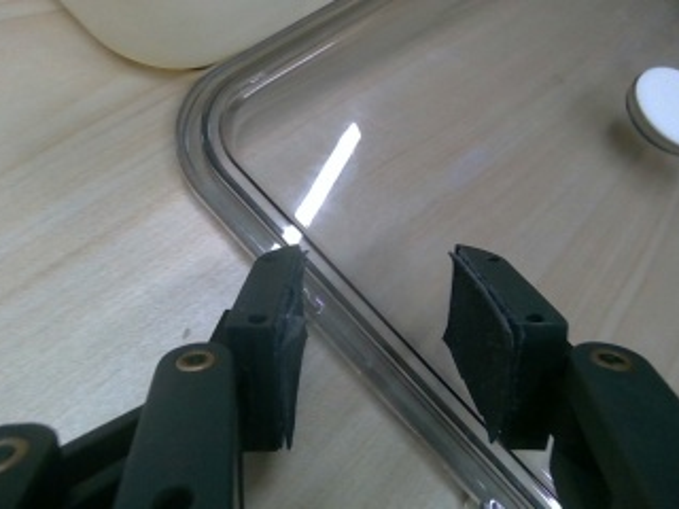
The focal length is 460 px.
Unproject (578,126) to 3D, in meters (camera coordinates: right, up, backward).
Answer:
(0.093, 0.050, -0.181)

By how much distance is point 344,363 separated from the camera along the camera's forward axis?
0.366 feet

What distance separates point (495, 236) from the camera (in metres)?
0.143

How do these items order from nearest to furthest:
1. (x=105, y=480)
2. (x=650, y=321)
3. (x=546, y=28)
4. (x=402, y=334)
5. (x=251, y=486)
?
(x=105, y=480) → (x=251, y=486) → (x=402, y=334) → (x=650, y=321) → (x=546, y=28)

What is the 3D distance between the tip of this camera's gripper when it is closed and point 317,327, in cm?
1.7

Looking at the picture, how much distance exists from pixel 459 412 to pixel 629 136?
0.143m

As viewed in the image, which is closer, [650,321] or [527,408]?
[527,408]

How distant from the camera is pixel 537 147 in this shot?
168 mm

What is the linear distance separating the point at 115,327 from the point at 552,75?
0.618 ft

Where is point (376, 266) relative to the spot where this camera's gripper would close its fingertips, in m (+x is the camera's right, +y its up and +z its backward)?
(0.002, 0.004, -0.013)

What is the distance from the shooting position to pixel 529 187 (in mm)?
157

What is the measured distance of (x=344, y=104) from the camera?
150mm

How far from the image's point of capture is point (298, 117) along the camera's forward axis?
0.142 meters

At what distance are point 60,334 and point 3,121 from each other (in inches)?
2.32

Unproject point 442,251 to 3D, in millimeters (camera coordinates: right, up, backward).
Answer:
(30, 1, -135)

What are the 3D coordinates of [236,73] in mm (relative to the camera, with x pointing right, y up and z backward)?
(-32, 56, -142)

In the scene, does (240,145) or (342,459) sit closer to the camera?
(342,459)

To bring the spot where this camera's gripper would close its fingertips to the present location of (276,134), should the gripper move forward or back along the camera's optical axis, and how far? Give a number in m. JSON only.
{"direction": "forward", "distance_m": 0.023}

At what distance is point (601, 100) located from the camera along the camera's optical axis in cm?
19.3

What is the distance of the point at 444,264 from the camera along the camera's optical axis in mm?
133

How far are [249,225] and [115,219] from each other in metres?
0.032

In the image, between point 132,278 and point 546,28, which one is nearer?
point 132,278

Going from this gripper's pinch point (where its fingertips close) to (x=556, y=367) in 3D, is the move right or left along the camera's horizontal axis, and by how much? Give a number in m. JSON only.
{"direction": "right", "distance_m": 0.022}

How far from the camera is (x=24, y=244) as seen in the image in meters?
0.103

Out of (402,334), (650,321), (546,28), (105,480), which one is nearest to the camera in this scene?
(105,480)

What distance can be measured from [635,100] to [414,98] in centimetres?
8.4

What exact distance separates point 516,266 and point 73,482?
0.123 meters
